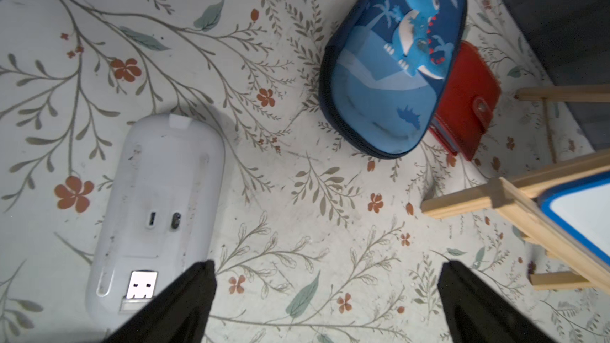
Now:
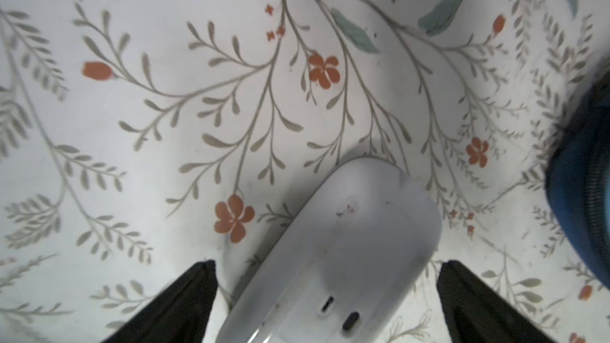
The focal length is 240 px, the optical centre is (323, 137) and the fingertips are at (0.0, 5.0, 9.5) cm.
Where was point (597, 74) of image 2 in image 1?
[332, 32]
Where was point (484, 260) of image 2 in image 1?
[294, 165]
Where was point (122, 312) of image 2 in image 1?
out of view
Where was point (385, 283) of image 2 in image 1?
[187, 185]
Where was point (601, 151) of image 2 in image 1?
[326, 72]
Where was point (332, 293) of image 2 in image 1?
[152, 209]
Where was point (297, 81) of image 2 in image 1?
[105, 81]
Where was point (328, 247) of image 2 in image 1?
[132, 182]
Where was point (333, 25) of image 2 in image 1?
[125, 37]
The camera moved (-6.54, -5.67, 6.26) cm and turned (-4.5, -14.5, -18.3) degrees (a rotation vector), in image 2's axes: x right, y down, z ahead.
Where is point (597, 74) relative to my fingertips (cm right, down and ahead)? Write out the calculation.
Same point in image 1: (332, 32)
Lens distortion: small
Corrected for the turn = (332, 32) rotated by (4.5, 14.5, 18.3) degrees = (435, 21)
Shift in x = 435 - 597 = -162 px
Pixels from centre = 435 - 323 = 112 px
Depth = (focal length × move right - pixels from centre × move ahead) / shift = (240 × (-6.54) - 112 × 6.26) / (-162) = (-1569.6 - 701.12) / (-162) = -2270.72 / (-162) = 14.0 cm
Right of the camera ≈ 16.1 cm
Down from the camera ≈ -3.5 cm
Offset = (right, down, depth) - fingertips = (16.1, -3.5, 14.0) - (0.0, 5.0, 9.5) = (16.1, -8.5, 4.5) cm
Between the fingers? no
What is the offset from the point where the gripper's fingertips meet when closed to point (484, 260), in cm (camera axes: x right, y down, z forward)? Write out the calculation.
Same point in image 1: (294, 165)
Lens distortion: small
Corrected for the turn = (294, 165) rotated by (4.5, 14.5, 18.3) degrees = (350, 145)
Shift in x = 350 - 484 = -134 px
Pixels from centre = 350 - 323 = 27 px
Depth = (focal length × move right - pixels from centre × move ahead) / shift = (240 × (-6.54) - 27 × 6.26) / (-134) = (-1569.6 - 169.02) / (-134) = -1738.62 / (-134) = 13.0 cm
Right of the camera ≈ 8.8 cm
Down from the camera ≈ 6.2 cm
Offset = (right, down, depth) - fingertips = (8.8, 6.2, 13.0) - (0.0, 5.0, 9.5) = (8.8, 1.2, 3.5) cm
Between the fingers? no
